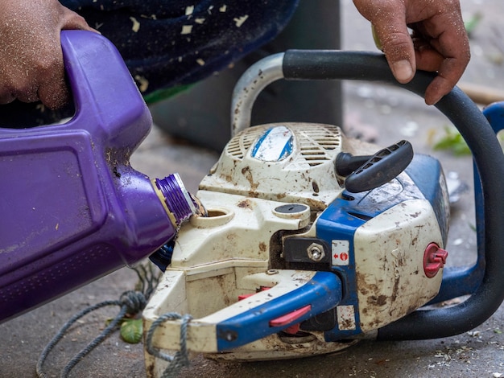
### The dirty chainsaw housing at <301, 246> — how wide is it in reality?
24.7 cm.

### Tell me how wide the blue chainsaw trim at <277, 309> is.
2.9 cm.

### What's the spatial distance between the dirty chainsaw housing at <301, 246> and the blue chainsaw trim at <277, 309>?
9.3 cm.

